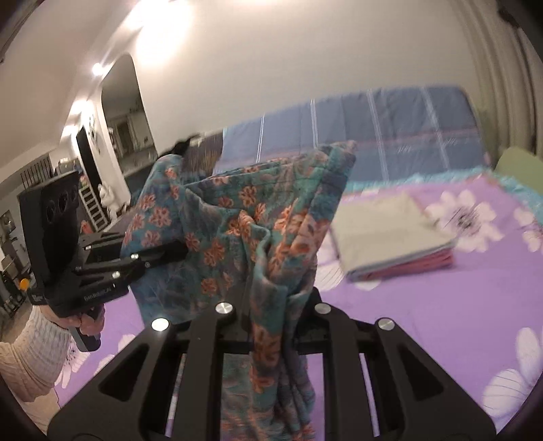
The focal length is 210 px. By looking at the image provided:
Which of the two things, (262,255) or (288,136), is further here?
(288,136)

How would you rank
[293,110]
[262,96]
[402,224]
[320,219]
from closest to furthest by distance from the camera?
1. [320,219]
2. [402,224]
3. [293,110]
4. [262,96]

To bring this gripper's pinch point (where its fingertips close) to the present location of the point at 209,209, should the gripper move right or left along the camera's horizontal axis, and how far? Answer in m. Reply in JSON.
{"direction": "left", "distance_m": 0.054}

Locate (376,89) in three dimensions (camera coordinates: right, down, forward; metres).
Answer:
(0.542, -0.657, 0.840)

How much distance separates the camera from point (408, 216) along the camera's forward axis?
0.387m

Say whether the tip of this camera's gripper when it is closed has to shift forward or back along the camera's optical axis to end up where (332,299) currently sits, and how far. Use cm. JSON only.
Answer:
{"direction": "forward", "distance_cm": 15.9}

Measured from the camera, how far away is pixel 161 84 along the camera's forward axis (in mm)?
1460

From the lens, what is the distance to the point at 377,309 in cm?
24.6

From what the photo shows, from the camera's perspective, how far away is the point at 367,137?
86.5 cm

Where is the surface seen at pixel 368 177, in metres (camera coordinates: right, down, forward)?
(0.424, -0.168, 0.842)

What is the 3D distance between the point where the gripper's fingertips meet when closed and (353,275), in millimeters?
242

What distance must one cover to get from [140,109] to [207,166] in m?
3.140

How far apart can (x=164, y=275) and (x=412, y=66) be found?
56.38 inches

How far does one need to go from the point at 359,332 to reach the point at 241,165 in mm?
1117

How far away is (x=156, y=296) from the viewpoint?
178 mm

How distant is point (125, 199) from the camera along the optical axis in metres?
2.704

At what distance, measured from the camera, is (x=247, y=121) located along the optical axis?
1.186m

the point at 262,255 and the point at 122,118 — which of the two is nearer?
the point at 262,255

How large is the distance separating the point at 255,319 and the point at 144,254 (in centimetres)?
13.3

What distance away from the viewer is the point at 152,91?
1526 millimetres

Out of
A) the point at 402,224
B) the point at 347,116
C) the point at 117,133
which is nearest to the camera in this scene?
the point at 402,224

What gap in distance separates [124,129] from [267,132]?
11.805 ft

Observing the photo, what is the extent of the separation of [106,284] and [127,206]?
144.1cm

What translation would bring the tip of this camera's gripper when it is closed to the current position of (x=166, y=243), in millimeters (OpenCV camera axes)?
(-96, -12, 40)

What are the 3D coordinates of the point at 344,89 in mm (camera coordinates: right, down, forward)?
(419, -730, 998)

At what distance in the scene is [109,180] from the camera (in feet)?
8.515
